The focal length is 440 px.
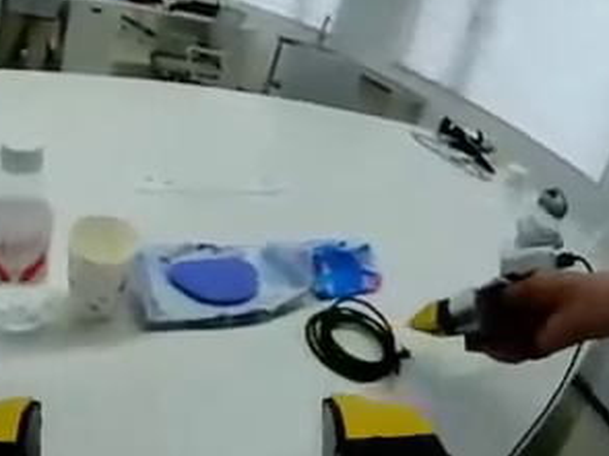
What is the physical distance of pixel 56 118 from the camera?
713 mm

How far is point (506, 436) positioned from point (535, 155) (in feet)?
7.794

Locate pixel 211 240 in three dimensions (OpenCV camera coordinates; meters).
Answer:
(-0.123, 0.017, 0.574)

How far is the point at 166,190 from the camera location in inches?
24.98

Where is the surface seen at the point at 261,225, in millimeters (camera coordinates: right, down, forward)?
(-65, -3, 658)

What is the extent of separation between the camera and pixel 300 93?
1.909 metres

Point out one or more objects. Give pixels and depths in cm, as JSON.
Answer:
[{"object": "white desk", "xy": [188, 401], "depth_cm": 35.1}]

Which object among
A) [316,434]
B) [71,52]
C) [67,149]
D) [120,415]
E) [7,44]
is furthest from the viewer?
[71,52]

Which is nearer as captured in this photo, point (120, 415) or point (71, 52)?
point (120, 415)

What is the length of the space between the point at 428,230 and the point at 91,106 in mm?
758

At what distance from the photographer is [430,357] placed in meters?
0.540

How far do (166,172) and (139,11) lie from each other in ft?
9.493

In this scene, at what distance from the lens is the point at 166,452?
30.0cm

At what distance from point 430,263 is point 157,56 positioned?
119.37 inches

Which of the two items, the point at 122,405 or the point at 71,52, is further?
the point at 71,52

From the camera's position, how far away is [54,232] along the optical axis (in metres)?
0.457

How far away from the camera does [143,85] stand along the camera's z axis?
1.056 m

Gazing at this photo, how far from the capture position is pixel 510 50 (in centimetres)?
244.6
